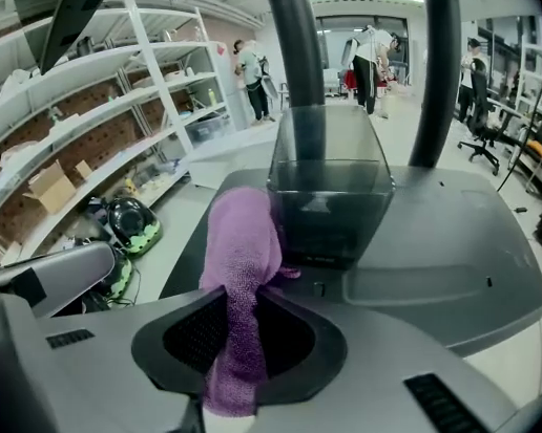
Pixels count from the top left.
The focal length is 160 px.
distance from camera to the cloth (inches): 3.9
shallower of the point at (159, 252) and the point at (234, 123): point at (159, 252)
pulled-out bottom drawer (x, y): not in frame
